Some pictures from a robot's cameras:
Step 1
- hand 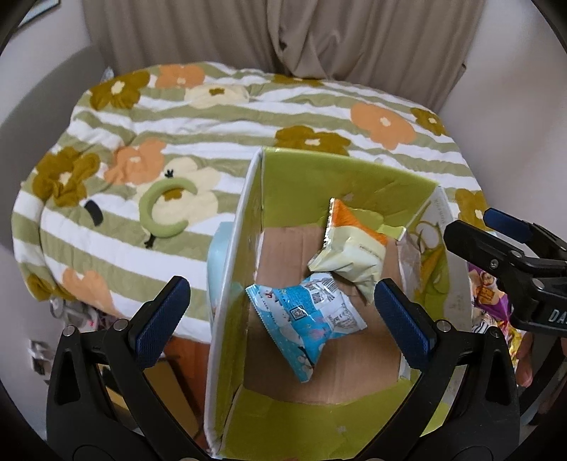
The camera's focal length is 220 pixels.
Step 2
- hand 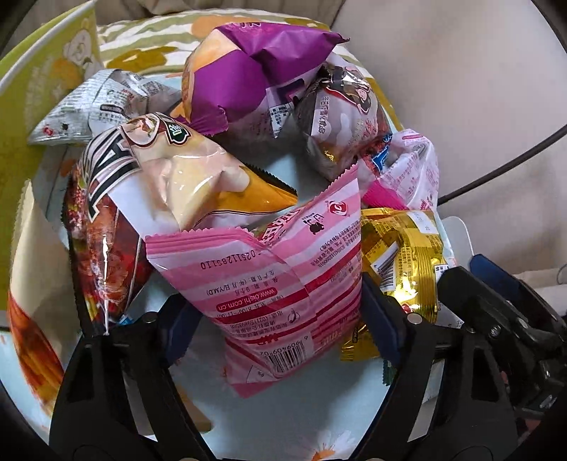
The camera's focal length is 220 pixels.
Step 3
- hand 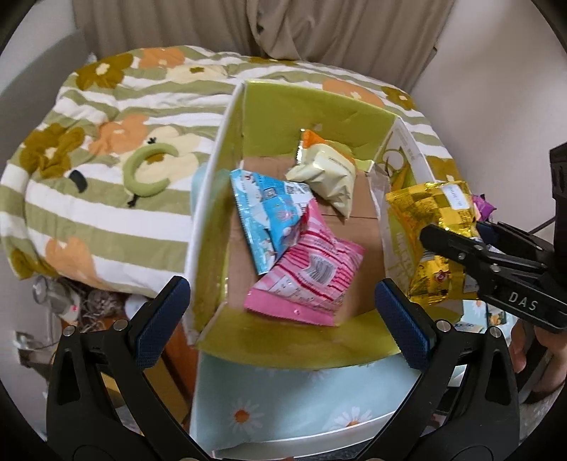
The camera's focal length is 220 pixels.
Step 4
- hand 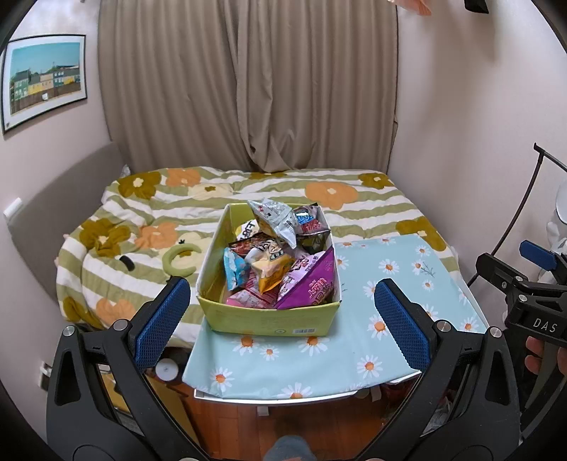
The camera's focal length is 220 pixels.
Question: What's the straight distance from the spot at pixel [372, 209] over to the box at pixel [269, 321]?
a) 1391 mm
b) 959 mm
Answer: b

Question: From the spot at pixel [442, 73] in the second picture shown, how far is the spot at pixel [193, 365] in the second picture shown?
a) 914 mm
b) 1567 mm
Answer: a

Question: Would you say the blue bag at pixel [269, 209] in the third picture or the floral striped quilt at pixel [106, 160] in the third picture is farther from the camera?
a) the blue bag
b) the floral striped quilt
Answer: b

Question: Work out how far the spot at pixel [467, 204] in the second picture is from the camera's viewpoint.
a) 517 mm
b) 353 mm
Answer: a

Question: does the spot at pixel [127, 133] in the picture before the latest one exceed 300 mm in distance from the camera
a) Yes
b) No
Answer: a

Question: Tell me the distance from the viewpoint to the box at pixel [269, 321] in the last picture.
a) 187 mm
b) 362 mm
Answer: b

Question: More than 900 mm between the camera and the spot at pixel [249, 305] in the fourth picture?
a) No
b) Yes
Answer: a

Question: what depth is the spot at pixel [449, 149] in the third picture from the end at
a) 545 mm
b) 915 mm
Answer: a

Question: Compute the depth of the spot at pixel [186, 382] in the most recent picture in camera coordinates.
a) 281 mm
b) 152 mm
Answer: a

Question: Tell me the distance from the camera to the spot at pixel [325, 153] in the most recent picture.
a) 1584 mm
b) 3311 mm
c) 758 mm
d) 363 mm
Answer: a

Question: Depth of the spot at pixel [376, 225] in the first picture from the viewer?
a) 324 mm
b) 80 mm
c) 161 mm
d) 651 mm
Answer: a

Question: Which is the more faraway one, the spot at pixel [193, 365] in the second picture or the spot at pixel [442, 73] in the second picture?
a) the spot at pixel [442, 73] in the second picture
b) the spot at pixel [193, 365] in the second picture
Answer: a

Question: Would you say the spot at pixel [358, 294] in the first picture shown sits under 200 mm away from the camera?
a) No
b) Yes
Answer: a

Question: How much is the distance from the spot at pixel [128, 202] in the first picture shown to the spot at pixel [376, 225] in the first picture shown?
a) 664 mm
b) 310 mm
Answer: a

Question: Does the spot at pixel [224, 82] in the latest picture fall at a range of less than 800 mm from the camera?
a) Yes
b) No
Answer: b

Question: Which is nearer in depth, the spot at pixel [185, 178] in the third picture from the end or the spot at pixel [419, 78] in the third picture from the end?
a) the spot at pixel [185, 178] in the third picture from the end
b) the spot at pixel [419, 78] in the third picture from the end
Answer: a

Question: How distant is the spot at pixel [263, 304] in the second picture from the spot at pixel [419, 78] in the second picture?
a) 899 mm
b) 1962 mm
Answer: a

